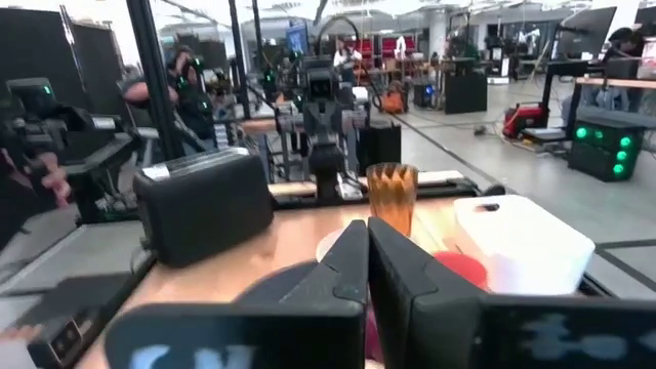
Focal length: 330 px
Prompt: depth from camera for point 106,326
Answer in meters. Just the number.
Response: 0.508

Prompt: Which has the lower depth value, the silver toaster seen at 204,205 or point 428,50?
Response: silver toaster seen at 204,205

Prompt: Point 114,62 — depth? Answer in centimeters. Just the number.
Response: 350.3

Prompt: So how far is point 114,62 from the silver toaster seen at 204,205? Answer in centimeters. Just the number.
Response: 377.9

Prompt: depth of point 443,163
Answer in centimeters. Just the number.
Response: 359.1

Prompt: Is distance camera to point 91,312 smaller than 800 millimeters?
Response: Yes

